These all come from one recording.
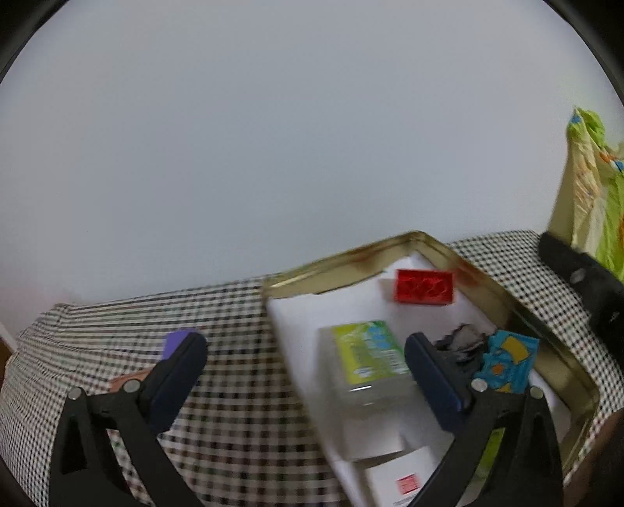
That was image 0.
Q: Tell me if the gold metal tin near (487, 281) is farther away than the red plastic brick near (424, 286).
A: No.
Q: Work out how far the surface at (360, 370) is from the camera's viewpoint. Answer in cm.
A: 14.0 cm.
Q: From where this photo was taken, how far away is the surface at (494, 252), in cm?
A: 28.5 cm.
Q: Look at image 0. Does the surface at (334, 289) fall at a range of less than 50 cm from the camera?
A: Yes.
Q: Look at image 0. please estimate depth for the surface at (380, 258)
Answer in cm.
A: 25.5 cm.
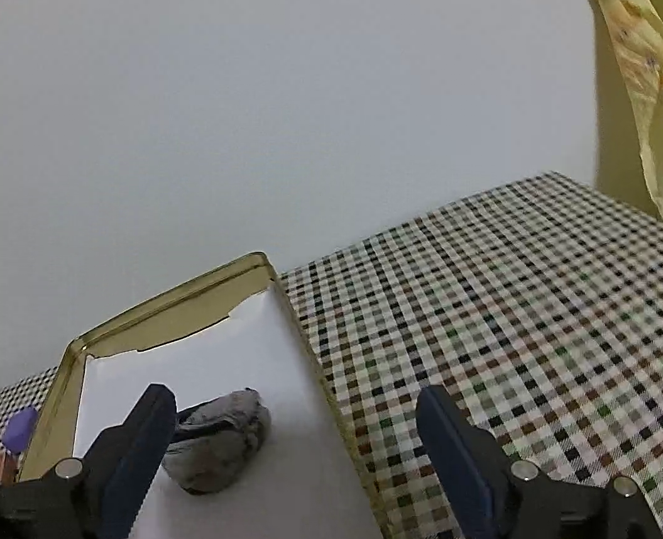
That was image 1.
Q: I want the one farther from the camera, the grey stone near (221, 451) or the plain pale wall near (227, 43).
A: The plain pale wall.
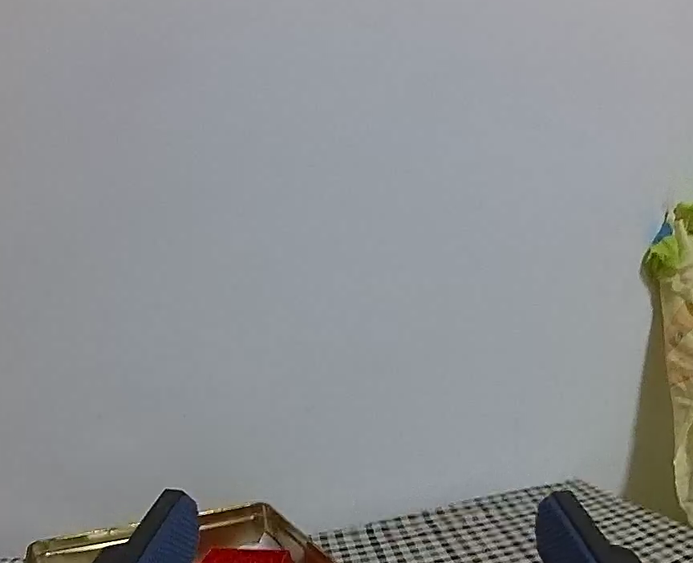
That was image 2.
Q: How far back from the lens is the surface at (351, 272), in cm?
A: 40.9 cm.
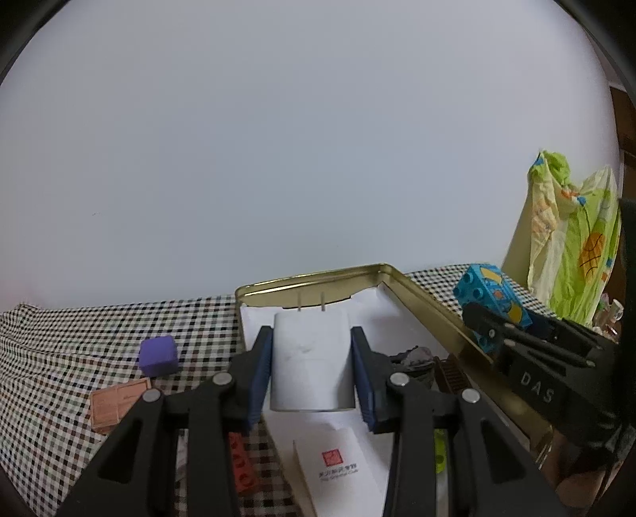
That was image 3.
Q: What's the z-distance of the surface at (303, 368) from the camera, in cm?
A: 8.6 cm.
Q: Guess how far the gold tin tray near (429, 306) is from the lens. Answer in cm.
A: 23.9 cm.
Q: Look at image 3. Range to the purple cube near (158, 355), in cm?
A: 18.6 cm.
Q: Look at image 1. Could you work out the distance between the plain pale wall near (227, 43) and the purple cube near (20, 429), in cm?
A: 38.8 cm.
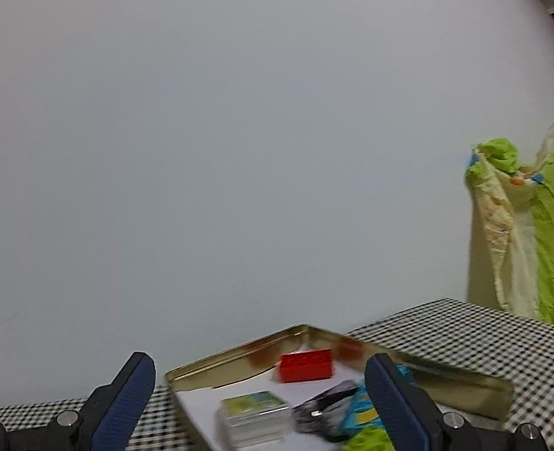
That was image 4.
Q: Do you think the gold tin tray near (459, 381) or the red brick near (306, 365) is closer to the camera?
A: The gold tin tray.
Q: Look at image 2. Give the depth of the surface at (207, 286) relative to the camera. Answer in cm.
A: 38.1 cm.
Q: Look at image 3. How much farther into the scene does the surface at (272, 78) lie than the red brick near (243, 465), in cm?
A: 9.2 cm.
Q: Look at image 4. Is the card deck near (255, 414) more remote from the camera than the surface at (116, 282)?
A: No.
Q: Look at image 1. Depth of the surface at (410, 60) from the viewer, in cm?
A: 30.9 cm.
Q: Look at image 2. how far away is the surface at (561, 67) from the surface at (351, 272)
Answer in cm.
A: 32.2 cm.
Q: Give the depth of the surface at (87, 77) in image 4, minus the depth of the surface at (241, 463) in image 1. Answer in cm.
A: 13.8 cm.
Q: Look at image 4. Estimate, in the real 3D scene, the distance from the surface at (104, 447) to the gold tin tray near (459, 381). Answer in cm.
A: 24.5 cm.
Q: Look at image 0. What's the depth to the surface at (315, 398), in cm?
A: 16.3 cm.
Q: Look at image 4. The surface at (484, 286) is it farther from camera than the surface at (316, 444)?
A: Yes.
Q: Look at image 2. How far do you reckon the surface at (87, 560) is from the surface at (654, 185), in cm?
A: 66.6 cm.
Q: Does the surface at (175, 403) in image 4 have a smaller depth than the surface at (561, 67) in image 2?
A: Yes.
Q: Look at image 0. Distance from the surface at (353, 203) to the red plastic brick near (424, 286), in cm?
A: 12.5 cm.
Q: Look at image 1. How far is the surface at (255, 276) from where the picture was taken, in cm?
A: 31.2 cm.
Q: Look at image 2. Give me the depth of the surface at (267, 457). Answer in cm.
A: 38.6 cm.
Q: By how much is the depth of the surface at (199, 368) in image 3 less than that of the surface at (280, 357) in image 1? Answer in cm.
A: 5.3 cm.
